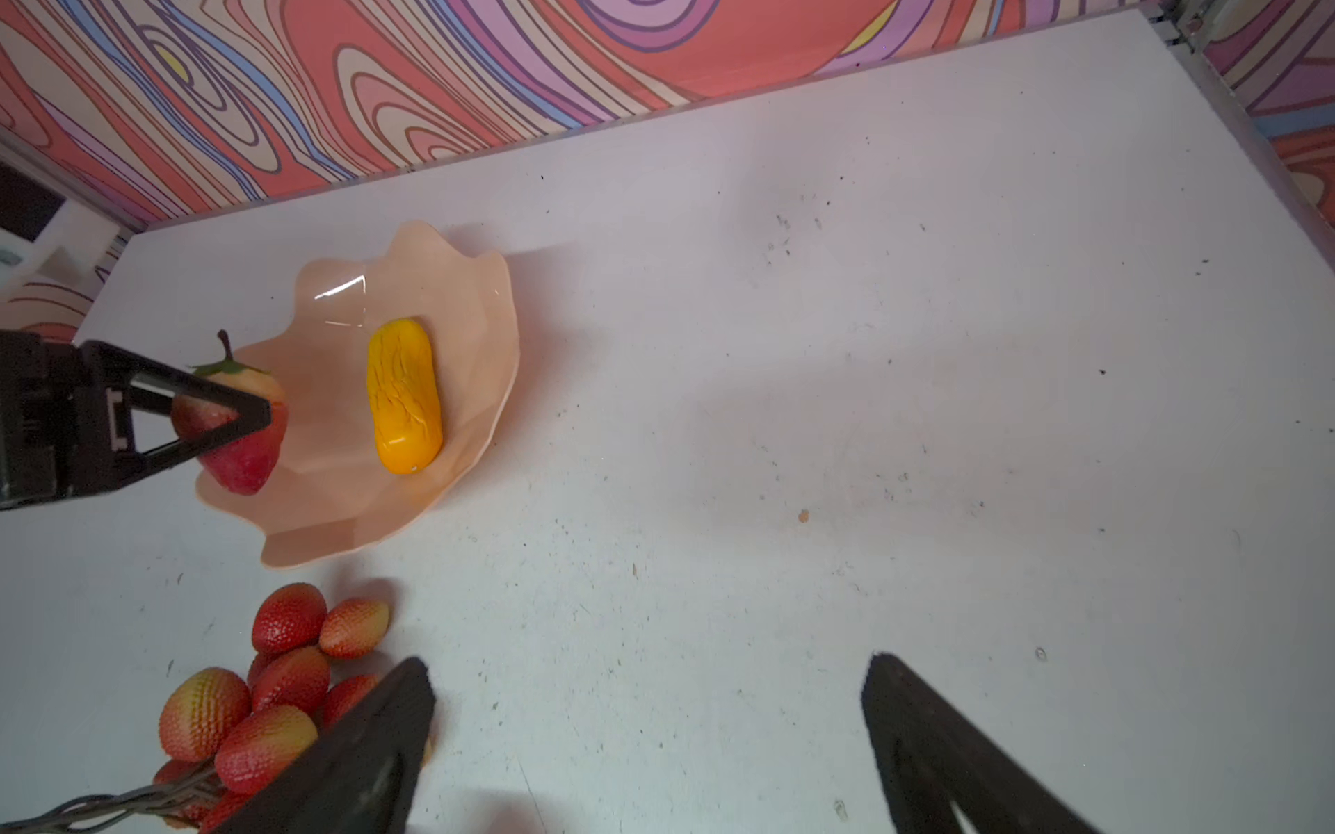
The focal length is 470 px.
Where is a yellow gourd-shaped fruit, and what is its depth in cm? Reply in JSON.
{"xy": [400, 372], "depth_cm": 34.7}
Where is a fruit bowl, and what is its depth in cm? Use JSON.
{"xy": [331, 505], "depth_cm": 33.7}
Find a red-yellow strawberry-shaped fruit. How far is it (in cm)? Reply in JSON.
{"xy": [206, 707], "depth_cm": 24.1}
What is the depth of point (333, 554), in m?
0.285
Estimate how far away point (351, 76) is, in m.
0.480
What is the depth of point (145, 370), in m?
0.230
